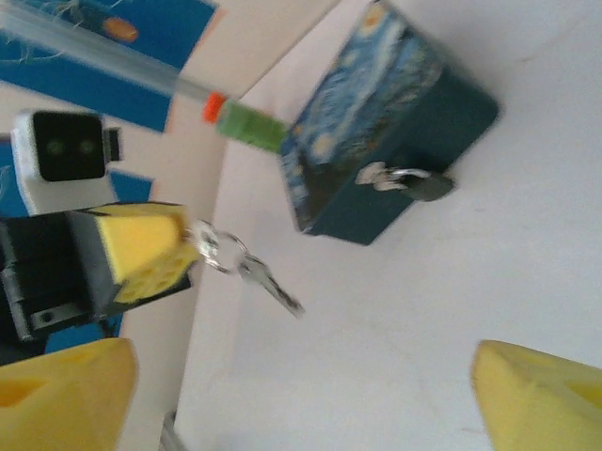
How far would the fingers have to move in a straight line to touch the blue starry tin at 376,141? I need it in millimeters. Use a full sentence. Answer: The blue starry tin at 376,141 lies roughly 200 millimeters from the fingertips.
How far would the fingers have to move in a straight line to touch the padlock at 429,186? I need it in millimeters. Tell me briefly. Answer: The padlock at 429,186 lies roughly 220 millimeters from the fingertips.
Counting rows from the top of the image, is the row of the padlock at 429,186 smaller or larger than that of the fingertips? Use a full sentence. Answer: The row number is smaller for the padlock at 429,186.
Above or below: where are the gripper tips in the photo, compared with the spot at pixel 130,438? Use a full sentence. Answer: The gripper tips appear above the spot at pixel 130,438 in the photo.
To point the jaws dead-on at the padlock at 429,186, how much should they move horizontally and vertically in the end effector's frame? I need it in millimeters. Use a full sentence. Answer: The gripper should go 96 millimeters to the right and 28 millimeters down.
